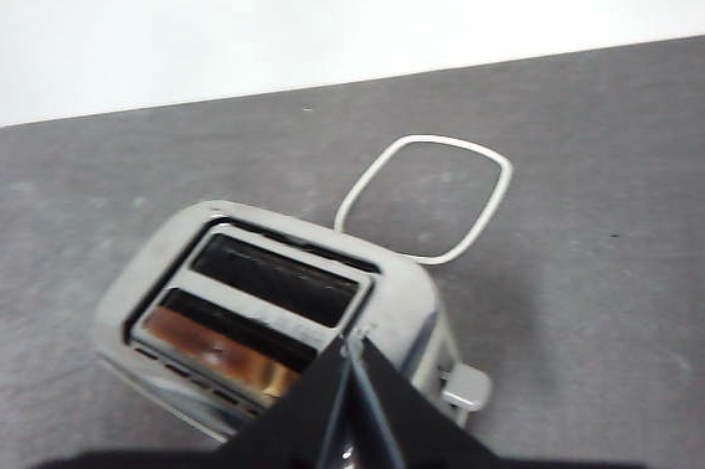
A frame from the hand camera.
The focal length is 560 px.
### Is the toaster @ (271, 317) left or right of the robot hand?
Left.

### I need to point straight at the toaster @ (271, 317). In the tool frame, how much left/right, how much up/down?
Left: 5.9 centimetres, down: 11.1 centimetres.

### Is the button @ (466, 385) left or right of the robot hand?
Right.

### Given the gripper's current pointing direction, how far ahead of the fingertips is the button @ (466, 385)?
Around 19.2 centimetres.

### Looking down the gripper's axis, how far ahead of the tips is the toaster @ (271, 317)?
Around 21.4 centimetres.

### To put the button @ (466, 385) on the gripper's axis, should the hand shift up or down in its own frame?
Down.

